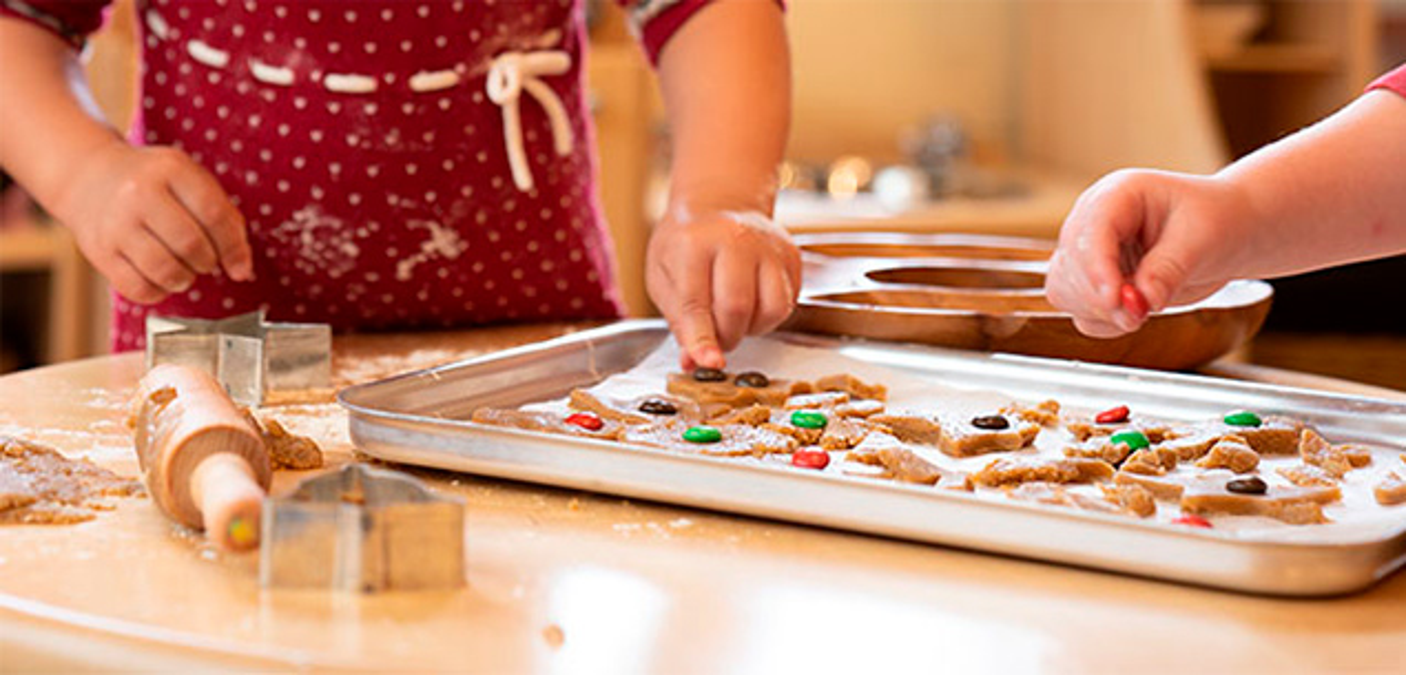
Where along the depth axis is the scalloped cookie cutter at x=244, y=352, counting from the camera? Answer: Approximately 1121 mm
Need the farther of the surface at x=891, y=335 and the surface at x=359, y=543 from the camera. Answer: The surface at x=891, y=335
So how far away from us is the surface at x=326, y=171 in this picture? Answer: Approximately 1354 mm
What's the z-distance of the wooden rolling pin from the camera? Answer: Approximately 905 mm
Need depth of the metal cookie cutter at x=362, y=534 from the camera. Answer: Approximately 849 mm
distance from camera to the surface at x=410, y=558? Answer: Approximately 855 mm
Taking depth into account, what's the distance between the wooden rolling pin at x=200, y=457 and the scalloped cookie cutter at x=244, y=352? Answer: Approximately 220 mm
